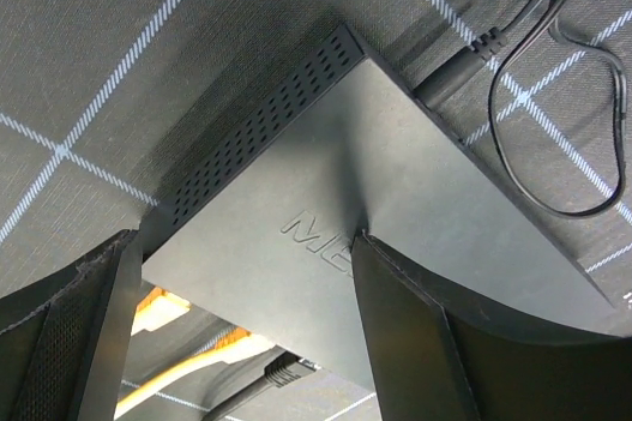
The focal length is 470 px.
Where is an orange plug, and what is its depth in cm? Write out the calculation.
Position in the image: (164, 307)
Edges: (146, 296), (164, 325)
Span in pixels = sqrt((164 - 146)^2 + (325 - 296)^2) = 34 px
Physical span: about 1.4 cm
Depth = focal length * physical span / span in pixels = 470 * 1.4 / 34 = 19.4 cm
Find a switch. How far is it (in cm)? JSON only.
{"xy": [389, 157], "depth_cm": 13.1}
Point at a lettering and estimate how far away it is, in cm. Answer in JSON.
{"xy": [311, 232], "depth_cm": 14.6}
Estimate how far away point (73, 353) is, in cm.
9.1
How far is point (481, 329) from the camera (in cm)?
7.1
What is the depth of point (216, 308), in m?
0.166
